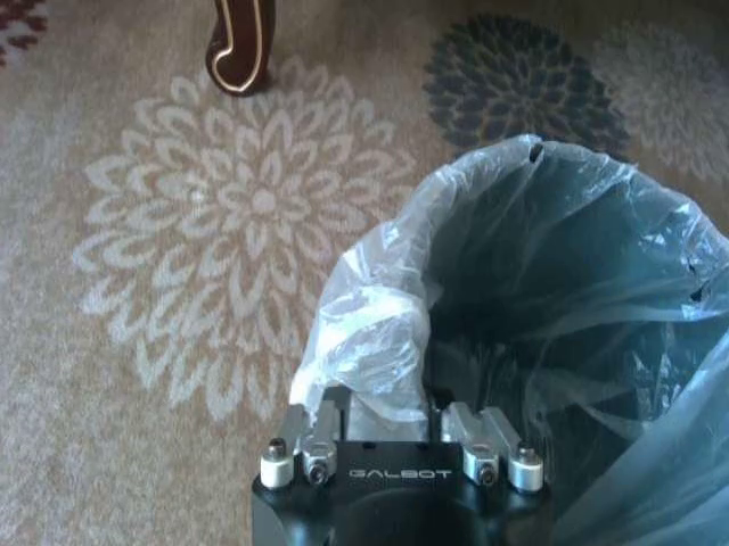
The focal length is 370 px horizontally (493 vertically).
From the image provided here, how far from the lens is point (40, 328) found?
43.8cm

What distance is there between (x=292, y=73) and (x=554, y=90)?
1.658 feet

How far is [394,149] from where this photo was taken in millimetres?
617

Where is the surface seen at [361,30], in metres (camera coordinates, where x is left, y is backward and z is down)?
(0.014, -0.716, -0.353)

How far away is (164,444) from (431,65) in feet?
2.08

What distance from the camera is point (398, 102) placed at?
0.66m

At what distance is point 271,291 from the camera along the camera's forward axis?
49.8 centimetres

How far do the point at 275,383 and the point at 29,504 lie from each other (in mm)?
256

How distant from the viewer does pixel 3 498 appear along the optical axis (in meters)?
0.37

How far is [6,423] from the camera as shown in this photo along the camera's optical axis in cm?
39.8

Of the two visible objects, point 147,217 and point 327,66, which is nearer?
point 147,217

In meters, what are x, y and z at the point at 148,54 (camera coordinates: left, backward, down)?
(0.372, -0.622, -0.277)

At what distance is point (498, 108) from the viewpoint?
68.8 centimetres

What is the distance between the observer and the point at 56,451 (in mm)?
396

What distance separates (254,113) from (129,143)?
18.7cm

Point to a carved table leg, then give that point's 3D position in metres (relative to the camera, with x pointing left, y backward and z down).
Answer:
(239, 47), at (0.198, -0.565, -0.259)

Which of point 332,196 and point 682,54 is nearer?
point 332,196

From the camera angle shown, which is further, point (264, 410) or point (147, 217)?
point (147, 217)
